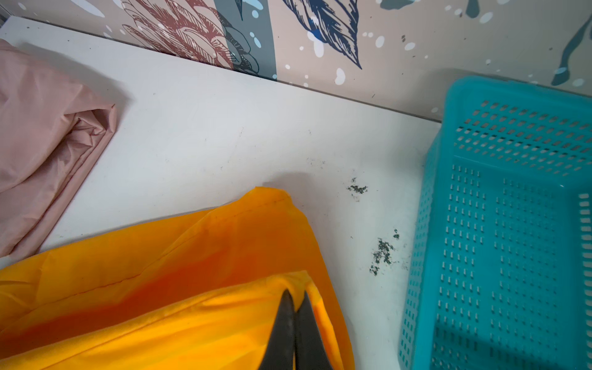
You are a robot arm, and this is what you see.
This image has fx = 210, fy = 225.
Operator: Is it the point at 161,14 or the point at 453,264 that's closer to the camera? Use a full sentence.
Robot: From the camera's viewpoint, the closer of the point at 161,14 and the point at 453,264 is the point at 453,264.
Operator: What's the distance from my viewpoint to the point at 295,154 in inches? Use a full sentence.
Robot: The camera is separated from the point at 295,154 by 13.0 inches.
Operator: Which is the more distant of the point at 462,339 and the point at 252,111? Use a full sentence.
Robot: Of the pair the point at 462,339 and the point at 252,111, the one farther out is the point at 252,111.
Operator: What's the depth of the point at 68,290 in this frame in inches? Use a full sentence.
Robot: The point at 68,290 has a depth from the camera of 10.6 inches.
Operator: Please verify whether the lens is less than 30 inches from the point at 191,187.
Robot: yes
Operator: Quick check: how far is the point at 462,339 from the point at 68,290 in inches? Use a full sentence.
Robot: distance from the point at 462,339 to the point at 68,290 is roughly 19.8 inches
